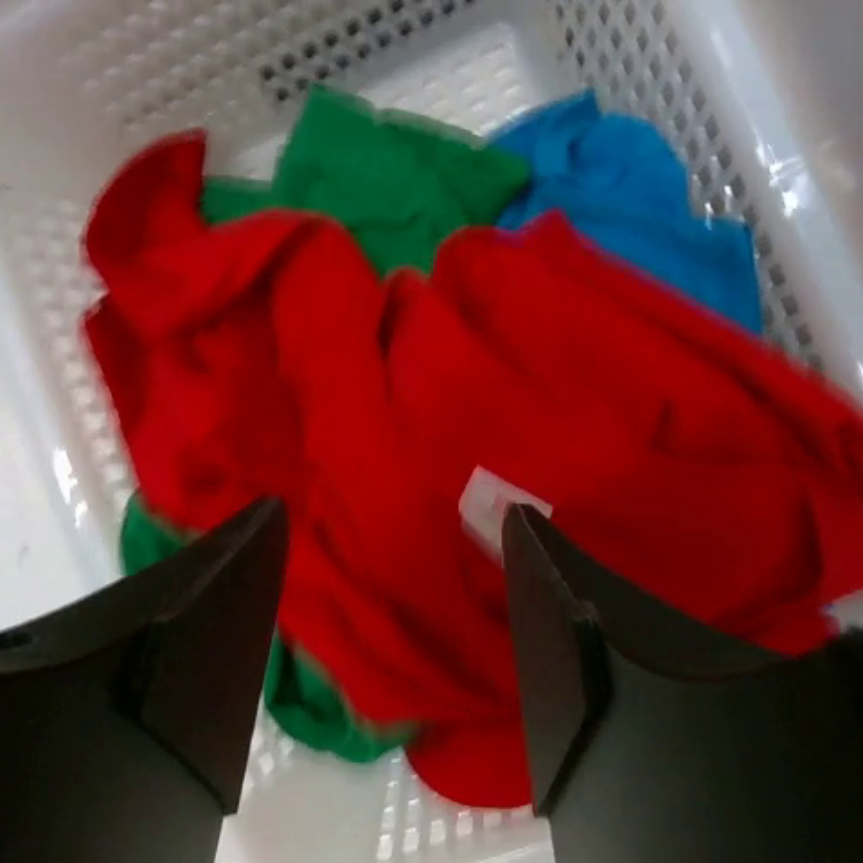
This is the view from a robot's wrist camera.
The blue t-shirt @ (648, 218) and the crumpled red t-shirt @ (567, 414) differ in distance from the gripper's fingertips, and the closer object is the crumpled red t-shirt.
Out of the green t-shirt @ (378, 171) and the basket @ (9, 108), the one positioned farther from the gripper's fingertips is the basket.
